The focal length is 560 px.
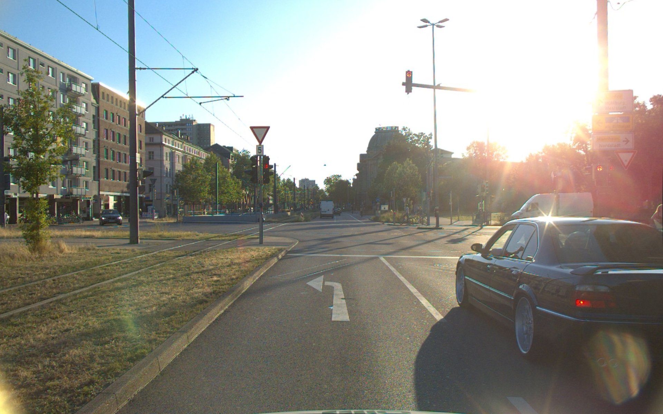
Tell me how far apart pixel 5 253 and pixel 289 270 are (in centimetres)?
1064

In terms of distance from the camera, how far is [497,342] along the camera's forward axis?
20.7 ft

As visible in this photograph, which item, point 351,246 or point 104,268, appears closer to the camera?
point 104,268

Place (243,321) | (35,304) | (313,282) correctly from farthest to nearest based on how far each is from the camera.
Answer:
(313,282), (35,304), (243,321)

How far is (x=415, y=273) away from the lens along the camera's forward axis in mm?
13056

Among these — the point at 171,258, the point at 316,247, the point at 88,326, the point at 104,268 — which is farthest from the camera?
the point at 316,247

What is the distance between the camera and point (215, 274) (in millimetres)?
11735

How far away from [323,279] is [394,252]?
7.95 m

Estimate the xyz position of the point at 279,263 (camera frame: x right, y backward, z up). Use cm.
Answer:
(-153, -1489, -153)

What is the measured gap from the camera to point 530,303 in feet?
18.9

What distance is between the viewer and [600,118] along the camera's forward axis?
878 inches

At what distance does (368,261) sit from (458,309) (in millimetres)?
7636

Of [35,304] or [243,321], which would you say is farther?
[35,304]

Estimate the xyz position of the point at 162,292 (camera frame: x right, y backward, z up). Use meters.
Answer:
(-2.94, -9.42, -1.43)

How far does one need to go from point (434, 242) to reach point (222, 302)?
18475 mm

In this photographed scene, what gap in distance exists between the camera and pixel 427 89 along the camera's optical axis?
2251cm

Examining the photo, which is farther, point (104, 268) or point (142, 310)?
point (104, 268)

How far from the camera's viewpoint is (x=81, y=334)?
248 inches

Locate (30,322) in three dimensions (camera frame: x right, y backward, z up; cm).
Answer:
(-393, -715, -146)

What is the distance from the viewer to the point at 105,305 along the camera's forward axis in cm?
833

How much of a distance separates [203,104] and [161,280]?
1332 centimetres

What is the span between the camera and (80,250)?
19.5 metres

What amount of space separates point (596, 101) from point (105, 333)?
21.3 m
